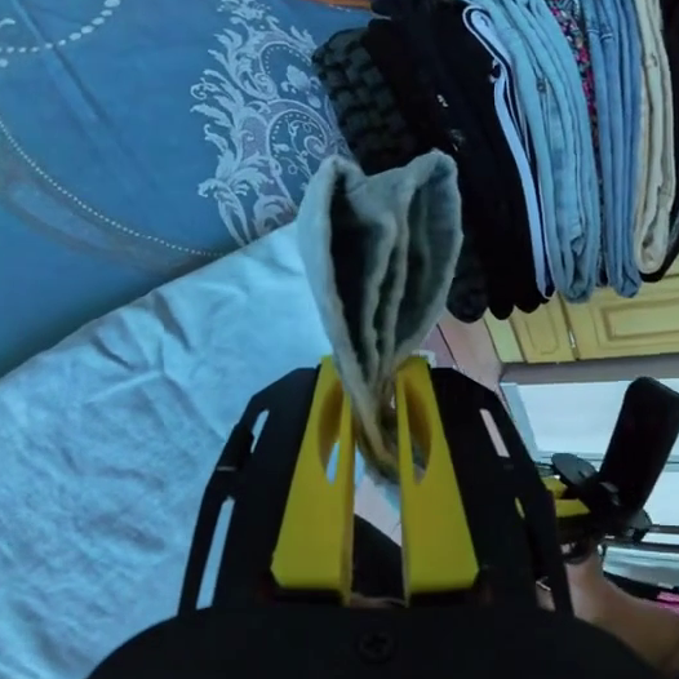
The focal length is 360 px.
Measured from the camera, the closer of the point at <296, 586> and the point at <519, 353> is the point at <296, 586>.
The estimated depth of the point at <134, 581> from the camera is 7.6 in.
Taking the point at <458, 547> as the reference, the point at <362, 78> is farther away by 11.7 in.
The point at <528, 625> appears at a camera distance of 1.6 in.
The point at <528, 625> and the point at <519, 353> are 84.5 in apart.
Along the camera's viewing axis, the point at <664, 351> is 51.2 in out.
